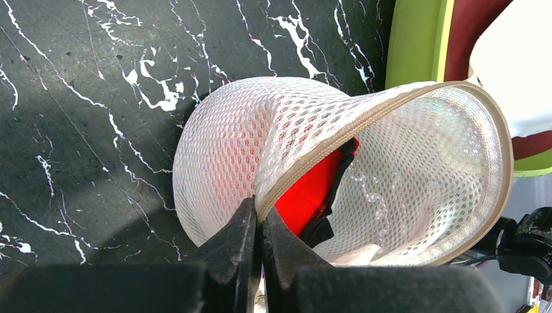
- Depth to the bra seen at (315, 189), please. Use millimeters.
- 216 mm
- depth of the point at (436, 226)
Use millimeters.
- 195 mm
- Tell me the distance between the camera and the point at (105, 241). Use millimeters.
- 225 mm
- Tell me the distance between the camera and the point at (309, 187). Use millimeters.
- 213 mm
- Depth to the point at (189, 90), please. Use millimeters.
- 245 mm
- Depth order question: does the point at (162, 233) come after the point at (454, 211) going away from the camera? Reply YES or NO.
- YES
